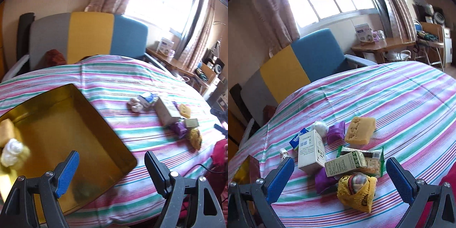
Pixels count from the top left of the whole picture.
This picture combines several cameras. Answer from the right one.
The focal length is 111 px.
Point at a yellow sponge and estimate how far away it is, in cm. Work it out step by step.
Position in the image: (360, 130)
Endpoints: (355, 145), (365, 117)
Span in pixels = √((365 - 355)² + (145 - 117)²) = 30 px
Real span ≈ 7.2 cm
Distance from the camera = focal length × real span / span in pixels = 111 × 7.2 / 30 = 26.6 cm
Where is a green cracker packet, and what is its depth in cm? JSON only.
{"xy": [374, 159], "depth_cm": 19.4}
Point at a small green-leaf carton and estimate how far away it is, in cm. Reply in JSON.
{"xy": [345, 164], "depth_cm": 18.2}
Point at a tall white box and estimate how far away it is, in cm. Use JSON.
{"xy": [310, 150], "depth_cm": 23.8}
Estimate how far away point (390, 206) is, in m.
0.14
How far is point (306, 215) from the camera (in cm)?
17.6
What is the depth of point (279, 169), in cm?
8.3
